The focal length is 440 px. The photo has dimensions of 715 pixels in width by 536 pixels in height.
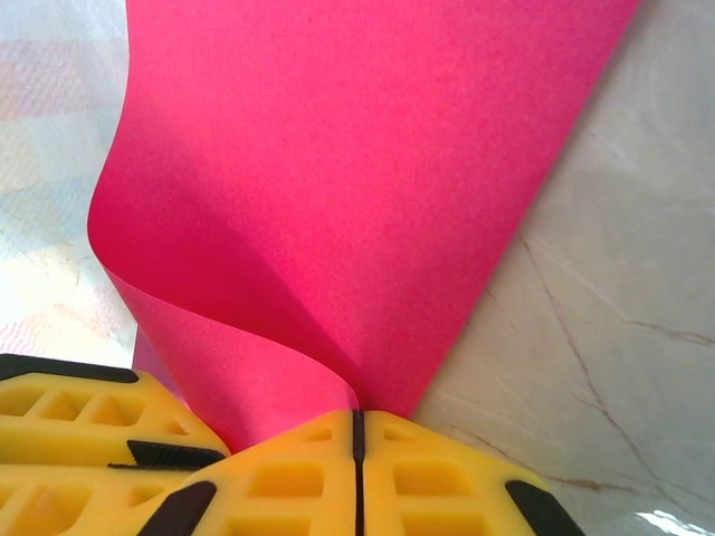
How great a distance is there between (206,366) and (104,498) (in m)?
0.034

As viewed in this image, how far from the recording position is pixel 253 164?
0.281 ft

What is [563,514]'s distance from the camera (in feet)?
0.181

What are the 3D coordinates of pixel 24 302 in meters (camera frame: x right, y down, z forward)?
(-0.200, 0.020, 0.265)

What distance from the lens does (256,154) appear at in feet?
0.276

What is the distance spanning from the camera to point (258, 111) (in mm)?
80

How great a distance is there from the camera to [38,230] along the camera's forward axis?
19.3cm

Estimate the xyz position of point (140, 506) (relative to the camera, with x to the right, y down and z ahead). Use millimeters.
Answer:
(-39, 44, 81)

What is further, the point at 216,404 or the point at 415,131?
the point at 216,404

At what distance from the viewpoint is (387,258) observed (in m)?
0.074

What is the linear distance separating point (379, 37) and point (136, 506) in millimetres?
90

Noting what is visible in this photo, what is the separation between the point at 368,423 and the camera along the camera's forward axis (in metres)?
0.082

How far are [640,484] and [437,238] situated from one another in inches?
1.85

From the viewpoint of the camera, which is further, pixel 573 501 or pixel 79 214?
pixel 79 214

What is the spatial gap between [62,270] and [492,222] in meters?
0.201

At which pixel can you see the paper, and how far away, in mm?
(358,168), 71 mm

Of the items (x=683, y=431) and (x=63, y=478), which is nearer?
(x=683, y=431)

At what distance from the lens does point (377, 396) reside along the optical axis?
89 millimetres
